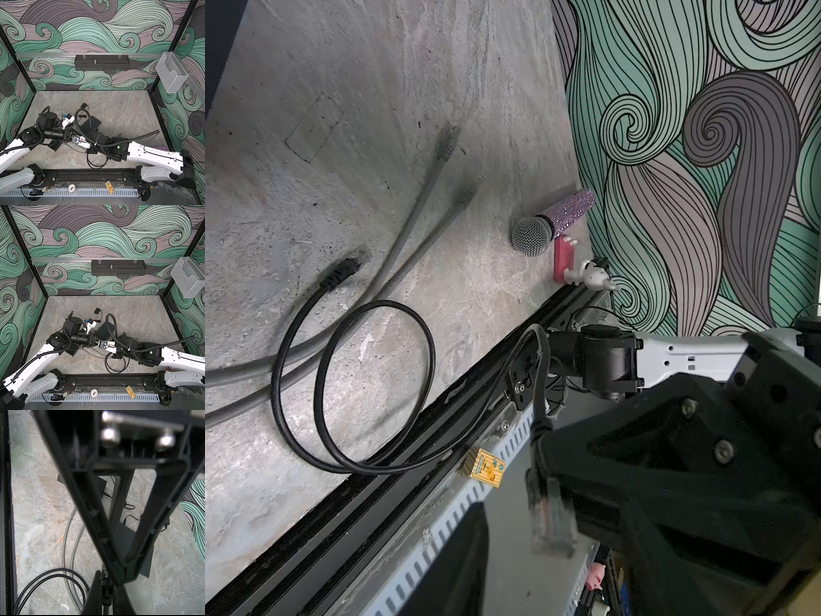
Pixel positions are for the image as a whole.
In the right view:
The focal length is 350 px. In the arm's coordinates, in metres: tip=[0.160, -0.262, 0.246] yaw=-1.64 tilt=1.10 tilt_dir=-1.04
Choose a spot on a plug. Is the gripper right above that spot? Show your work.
Plug: at (550, 516)
Going straight down, the gripper lands at: (226, 417)
Gap right in the image ≈ 0.006 m
Gap up in the image ≈ -0.003 m
Image right, in the arm's axes = (cos(yaw), sin(yaw)) = (cos(-1.64), sin(-1.64)) = (-0.069, -0.998)
Image up, in the arm's axes = (-sin(yaw), cos(yaw)) = (0.998, -0.069)
Move = gap right × image right + gap up × image up = 0.006 × (-0.069, -0.998) + (-0.003) × (0.998, -0.069) = (-0.003, -0.006) m
Goal = tip + move = (0.160, -0.262) + (-0.003, -0.006) = (0.157, -0.268) m
Length of the move = √((-0.003)² + (-0.006)²) = 0.007 m
Lined up (within 0.02 m)? 0.007 < 0.02, so yes
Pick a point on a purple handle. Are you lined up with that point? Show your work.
Purple handle: at (548, 224)
Going straight down, the gripper lands at: (226, 417)
Gap right in the image ≈ 0.316 m
Gap up in the image ≈ 0.193 m
Image right, in the arm's axes = (cos(yaw), sin(yaw)) = (cos(-1.64), sin(-1.64)) = (-0.069, -0.998)
Image up, in the arm's axes = (-sin(yaw), cos(yaw)) = (0.998, -0.069)
Move = gap right × image right + gap up × image up = 0.316 × (-0.069, -0.998) + 0.193 × (0.998, -0.069) = (0.171, -0.329) m
Goal = tip + move = (0.160, -0.262) + (0.171, -0.329) = (0.331, -0.591) m
Length of the move = √(0.171² + (-0.329)²) = 0.371 m
Lined up (within 0.02 m)? 0.371 ≥ 0.02, so no
